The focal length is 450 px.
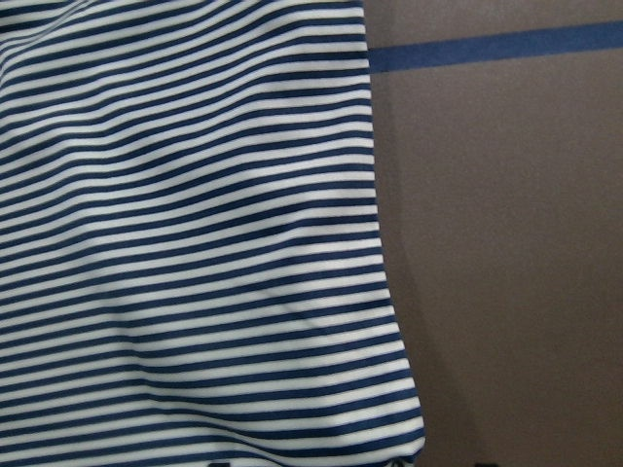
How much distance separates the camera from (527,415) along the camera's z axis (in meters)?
0.159

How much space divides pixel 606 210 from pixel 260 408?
14.2cm

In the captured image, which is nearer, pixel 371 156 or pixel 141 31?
pixel 371 156

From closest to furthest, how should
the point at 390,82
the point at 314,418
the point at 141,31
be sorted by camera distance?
the point at 314,418 → the point at 390,82 → the point at 141,31

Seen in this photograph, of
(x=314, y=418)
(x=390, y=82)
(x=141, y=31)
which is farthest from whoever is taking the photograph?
(x=141, y=31)

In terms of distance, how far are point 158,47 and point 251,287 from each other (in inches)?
4.57

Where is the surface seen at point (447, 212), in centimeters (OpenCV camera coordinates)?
(5.1, -0.7, 16.9)

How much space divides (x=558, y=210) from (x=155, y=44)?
0.179 metres

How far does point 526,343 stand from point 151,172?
162 mm

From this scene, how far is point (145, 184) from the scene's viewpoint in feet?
0.632

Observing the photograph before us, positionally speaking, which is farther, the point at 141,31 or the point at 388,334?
the point at 141,31

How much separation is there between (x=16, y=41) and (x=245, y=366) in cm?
18.3

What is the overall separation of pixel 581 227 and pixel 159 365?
166 millimetres

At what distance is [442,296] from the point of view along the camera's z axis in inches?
6.58

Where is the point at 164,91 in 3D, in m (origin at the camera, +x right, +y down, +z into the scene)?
(-0.065, -0.061, 0.197)

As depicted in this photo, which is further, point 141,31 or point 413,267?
point 141,31

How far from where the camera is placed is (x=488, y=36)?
17.1 cm

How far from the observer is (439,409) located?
164 mm

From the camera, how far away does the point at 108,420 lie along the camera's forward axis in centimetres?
18.2

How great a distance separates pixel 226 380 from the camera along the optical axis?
167 millimetres

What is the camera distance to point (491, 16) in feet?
0.563

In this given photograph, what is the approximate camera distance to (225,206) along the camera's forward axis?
0.181 meters

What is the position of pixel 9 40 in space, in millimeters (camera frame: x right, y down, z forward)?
(-142, -90, 209)
